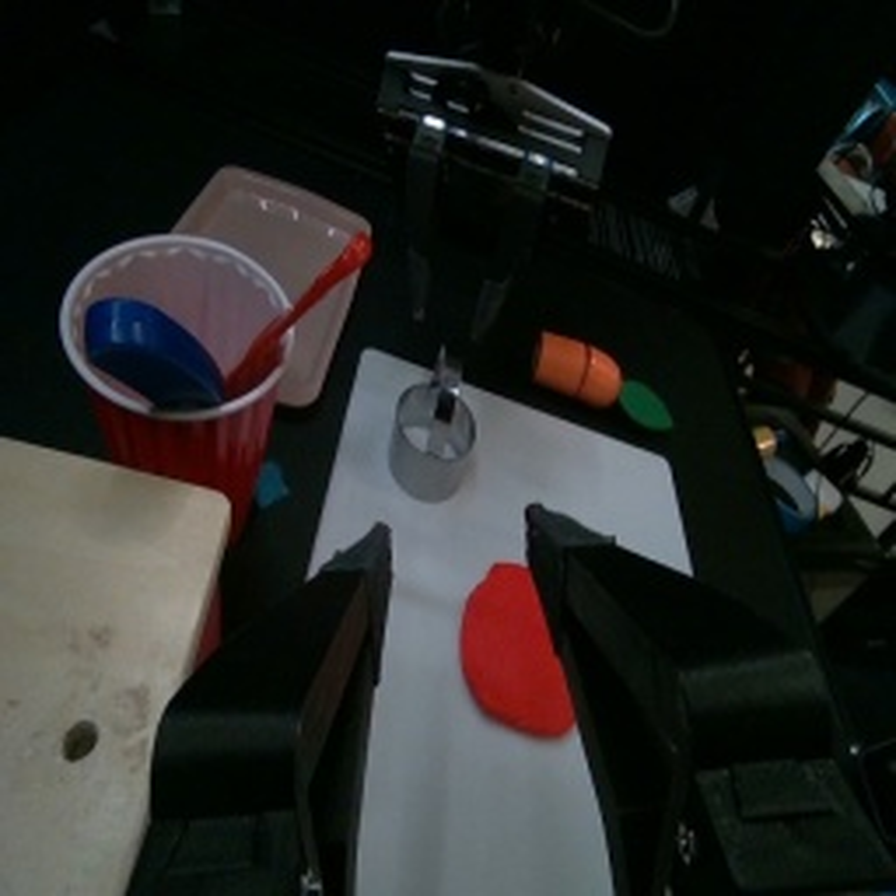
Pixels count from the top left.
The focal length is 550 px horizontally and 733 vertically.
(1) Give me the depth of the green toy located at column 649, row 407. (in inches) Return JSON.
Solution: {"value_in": 18.9}
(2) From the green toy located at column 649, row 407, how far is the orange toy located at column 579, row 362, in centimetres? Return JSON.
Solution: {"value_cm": 8.2}
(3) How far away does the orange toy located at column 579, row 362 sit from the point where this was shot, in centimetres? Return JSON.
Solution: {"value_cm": 44.4}
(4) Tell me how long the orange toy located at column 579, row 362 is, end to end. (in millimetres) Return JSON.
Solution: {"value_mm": 74}
